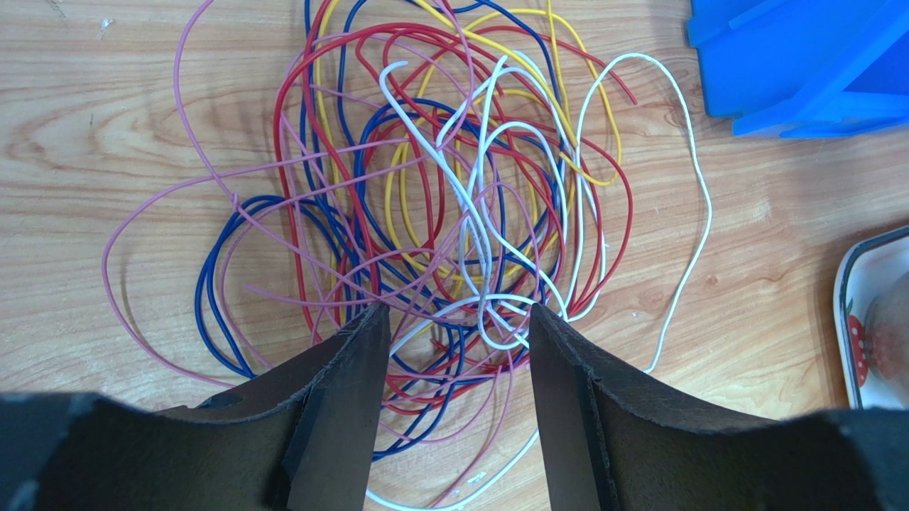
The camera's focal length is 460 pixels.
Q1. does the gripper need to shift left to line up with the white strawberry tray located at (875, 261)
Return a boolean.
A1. False

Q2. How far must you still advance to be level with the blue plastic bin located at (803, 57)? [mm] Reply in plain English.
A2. Along where the gripper points, the separation between its tips and the blue plastic bin located at (803, 57) is 135 mm.

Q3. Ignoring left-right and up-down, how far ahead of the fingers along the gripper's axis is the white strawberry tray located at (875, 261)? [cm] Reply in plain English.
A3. Only counting the approach direction, the white strawberry tray located at (875, 261) is forward of the fingertip plane by 12.8 cm.

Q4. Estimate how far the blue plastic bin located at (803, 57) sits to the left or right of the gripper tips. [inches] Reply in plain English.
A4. To line the gripper up with the blue plastic bin located at (803, 57), it needs to move 6.5 in right.

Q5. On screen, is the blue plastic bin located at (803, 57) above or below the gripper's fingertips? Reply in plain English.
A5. The blue plastic bin located at (803, 57) appears above the gripper's fingertips in the photo.

